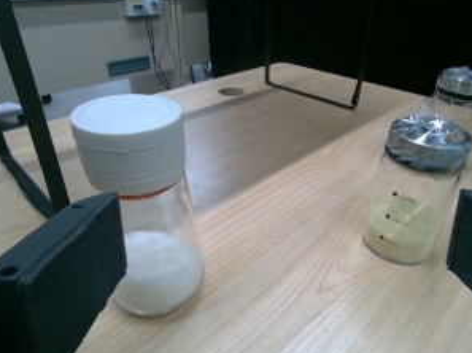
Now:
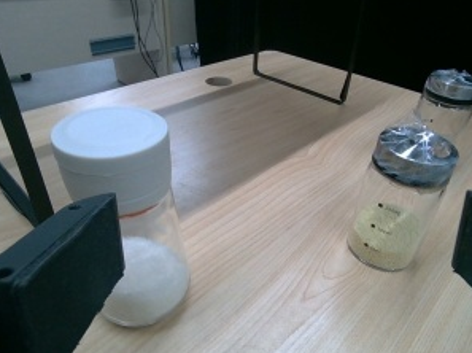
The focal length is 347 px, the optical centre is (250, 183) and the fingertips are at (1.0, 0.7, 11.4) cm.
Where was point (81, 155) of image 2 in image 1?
[99, 131]
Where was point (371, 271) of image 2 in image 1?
[387, 264]
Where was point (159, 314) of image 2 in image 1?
[173, 303]
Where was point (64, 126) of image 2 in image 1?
[83, 108]
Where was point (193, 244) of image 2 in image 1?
[207, 239]
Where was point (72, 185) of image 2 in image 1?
[88, 162]
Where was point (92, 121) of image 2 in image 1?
[111, 104]
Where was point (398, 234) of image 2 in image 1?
[414, 225]
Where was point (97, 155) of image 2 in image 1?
[114, 131]
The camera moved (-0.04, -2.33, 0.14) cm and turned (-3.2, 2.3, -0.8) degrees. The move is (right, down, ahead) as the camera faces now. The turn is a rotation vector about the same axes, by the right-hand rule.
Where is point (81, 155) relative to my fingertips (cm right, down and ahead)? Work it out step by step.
Same point in image 1: (99, 131)
Lens distortion: small
Without the rotation = (99, 131) rotated by (3.2, -2.3, 0.8) degrees = (81, 108)
Shift in y = 108 − 155 = -47 px
Pixels from centre = 108 − 183 = -75 px
Depth = (focal length × move down − pixels from centre × move ahead) / shift = (347 × (-2.33) − (-75) × 0.14) / (-47) = (-808.51 − (-10.5)) / (-47) = -798.01 / (-47) = 17.0 cm
Right of the camera = (x − centre x) × depth / focal length = (81 − 250) × 17.0 / 347 = -8.3 cm
Down from the camera = (y − centre y) × depth / focal length = (155 − 183) × 17.0 / 347 = -1.4 cm
Offset = (right, down, depth) − fingertips = (-8.3, -1.4, 17.0) − (1.0, 0.7, 11.4) = (-9.3, -2.1, 5.6) cm
Between the fingers? no
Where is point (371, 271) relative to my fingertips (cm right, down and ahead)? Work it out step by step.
Same point in image 1: (387, 264)
Lens distortion: small
Without the rotation = (387, 264) rotated by (3.2, -2.3, 0.8) degrees = (369, 245)
Shift in y = 245 − 271 = -26 px
Pixels from centre = 245 − 183 = 62 px
Depth = (focal length × move down − pixels from centre × move ahead) / shift = (347 × (-2.33) − 62 × 0.14) / (-26) = (-808.51 − 8.68) / (-26) = -817.19 / (-26) = 31.4 cm
Right of the camera = (x − centre x) × depth / focal length = (371 − 250) × 31.4 / 347 = 10.9 cm
Down from the camera = (y − centre y) × depth / focal length = (271 − 183) × 31.4 / 347 = 8.0 cm
Offset = (right, down, depth) − fingertips = (10.9, 8.0, 31.4) − (1.0, 0.7, 11.4) = (9.9, 7.3, 20.0) cm
Between the fingers? no
